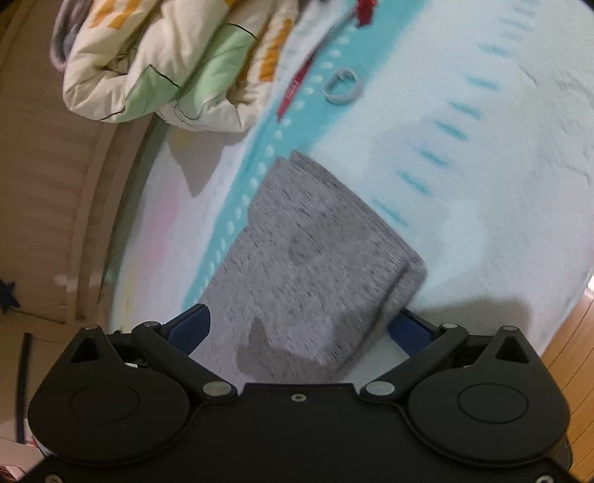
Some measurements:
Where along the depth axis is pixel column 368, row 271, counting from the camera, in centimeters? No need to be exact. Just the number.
15

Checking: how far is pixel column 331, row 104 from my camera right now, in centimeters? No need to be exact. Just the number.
21

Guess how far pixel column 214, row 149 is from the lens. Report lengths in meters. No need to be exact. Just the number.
0.39

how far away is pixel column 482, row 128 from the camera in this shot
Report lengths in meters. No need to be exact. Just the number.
0.12

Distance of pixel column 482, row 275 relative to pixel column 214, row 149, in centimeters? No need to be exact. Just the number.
39

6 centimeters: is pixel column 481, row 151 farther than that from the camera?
Yes

